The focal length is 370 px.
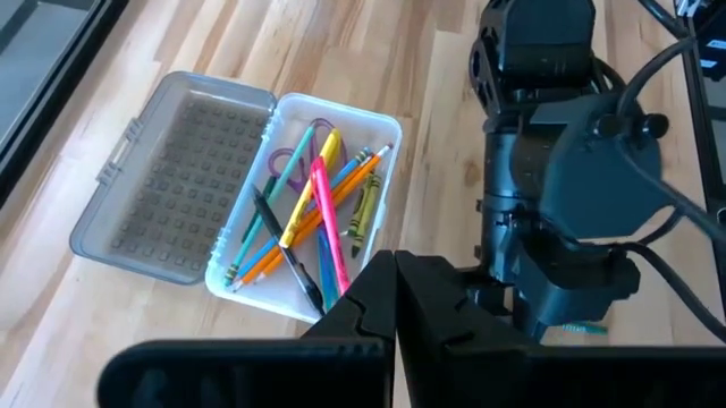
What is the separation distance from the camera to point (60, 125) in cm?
41.4

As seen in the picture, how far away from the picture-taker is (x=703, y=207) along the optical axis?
1.284ft

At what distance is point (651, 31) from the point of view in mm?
489

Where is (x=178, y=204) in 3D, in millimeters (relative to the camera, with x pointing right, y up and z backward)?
(-194, 2, -380)

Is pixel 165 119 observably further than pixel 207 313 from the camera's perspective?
Yes

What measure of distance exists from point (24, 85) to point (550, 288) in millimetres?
1879

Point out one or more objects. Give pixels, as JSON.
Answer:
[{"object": "clear supply box", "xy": [365, 231]}]

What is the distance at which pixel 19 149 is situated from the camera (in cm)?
38.7

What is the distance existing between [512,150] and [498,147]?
0.01 m

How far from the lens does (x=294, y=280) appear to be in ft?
1.14

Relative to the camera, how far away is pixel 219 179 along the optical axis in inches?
15.41

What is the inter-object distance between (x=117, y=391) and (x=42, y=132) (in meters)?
0.51

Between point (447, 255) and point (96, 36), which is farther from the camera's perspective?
point (96, 36)

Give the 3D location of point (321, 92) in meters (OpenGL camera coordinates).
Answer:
(-0.052, 0.137, -0.439)

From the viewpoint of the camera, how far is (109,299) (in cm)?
34.4

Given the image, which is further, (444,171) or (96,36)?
(96,36)

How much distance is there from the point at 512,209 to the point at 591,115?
3.08 inches

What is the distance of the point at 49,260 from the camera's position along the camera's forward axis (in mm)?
357
